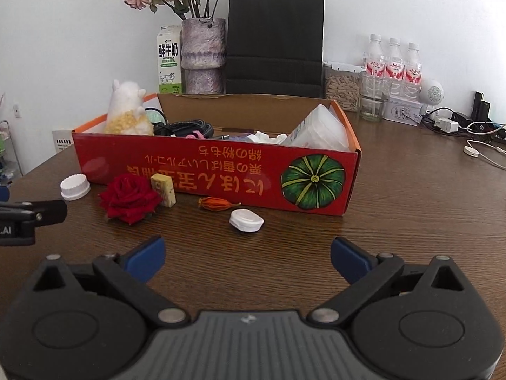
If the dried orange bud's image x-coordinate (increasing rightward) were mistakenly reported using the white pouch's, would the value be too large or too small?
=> Too large.
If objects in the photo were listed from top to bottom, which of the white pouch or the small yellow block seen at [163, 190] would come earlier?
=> The white pouch.
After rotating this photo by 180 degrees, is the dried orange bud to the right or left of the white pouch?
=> Right.
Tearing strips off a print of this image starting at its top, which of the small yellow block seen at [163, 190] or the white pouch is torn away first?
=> The white pouch.
